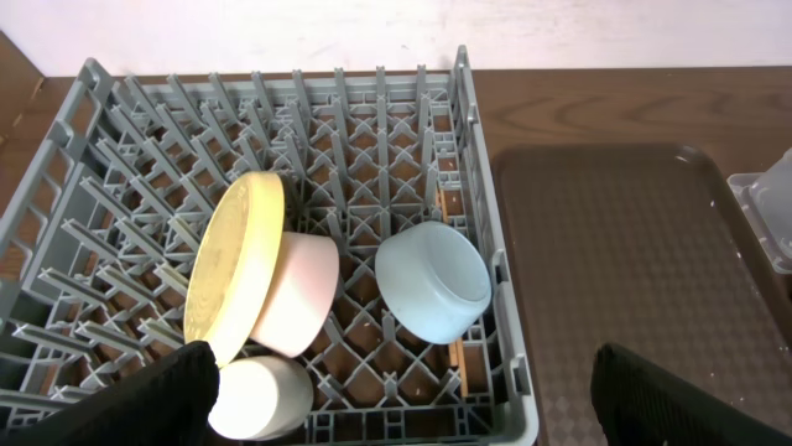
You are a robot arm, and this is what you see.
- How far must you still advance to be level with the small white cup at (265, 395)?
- The forward distance from the fingertips along the approach axis to the small white cup at (265, 395) is 0.148 metres.
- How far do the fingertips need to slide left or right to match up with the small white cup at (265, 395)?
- The side-to-side move that centers the gripper on the small white cup at (265, 395) is 0.103 metres to the left.
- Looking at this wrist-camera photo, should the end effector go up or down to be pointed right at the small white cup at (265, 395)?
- Per the wrist feed, pointing the jaws at the small white cup at (265, 395) needs a move down.
